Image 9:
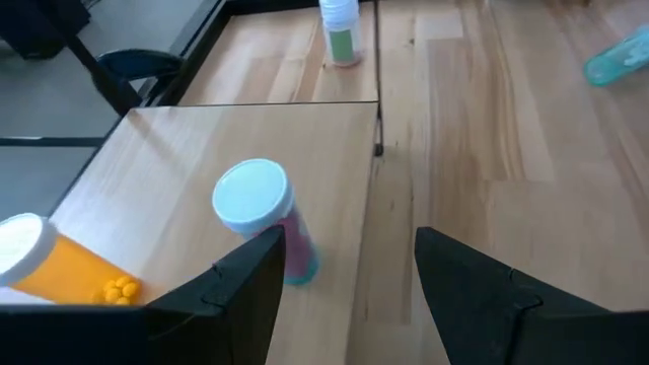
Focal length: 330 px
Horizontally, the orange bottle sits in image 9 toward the left.
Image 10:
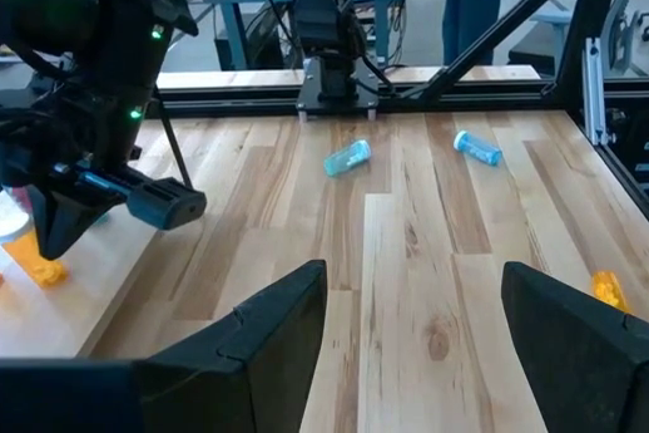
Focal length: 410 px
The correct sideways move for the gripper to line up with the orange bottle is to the left.
